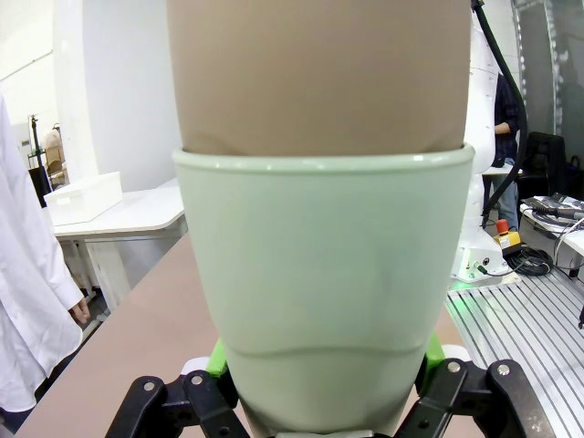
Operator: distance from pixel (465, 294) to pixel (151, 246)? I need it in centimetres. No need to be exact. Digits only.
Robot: 220
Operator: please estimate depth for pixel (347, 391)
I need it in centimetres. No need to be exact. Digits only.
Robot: 8
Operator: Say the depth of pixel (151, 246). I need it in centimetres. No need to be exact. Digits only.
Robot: 235
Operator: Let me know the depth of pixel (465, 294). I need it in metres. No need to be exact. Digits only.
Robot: 0.74
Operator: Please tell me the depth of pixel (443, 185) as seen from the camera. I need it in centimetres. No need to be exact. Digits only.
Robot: 6
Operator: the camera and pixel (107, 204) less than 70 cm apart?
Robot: no
